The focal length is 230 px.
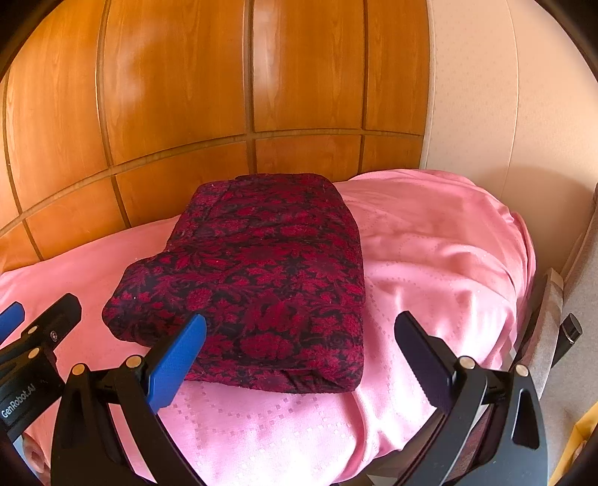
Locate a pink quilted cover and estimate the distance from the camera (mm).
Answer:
(429, 261), 339 mm

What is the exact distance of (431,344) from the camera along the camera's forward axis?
7.7 centimetres

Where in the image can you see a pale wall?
(504, 93)

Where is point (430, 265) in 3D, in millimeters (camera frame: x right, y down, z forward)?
(217, 22, 332)

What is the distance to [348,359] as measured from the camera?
0.142 m

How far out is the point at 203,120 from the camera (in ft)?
1.567

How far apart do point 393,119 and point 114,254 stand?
3.105ft

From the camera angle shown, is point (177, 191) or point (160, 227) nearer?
point (160, 227)

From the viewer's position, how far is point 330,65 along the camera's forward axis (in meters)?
0.496

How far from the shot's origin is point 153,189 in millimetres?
520

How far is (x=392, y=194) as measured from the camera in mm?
549

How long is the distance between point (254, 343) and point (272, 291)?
3.8 cm

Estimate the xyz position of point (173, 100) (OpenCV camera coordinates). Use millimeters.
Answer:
(-301, -365, 406)

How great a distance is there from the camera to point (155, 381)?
58 mm

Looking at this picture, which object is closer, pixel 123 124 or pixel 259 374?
pixel 259 374

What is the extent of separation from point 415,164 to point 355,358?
105.8 centimetres

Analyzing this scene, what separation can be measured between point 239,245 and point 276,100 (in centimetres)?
52.9

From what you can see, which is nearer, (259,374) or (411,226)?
(259,374)

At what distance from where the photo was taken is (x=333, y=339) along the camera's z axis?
14.2 cm
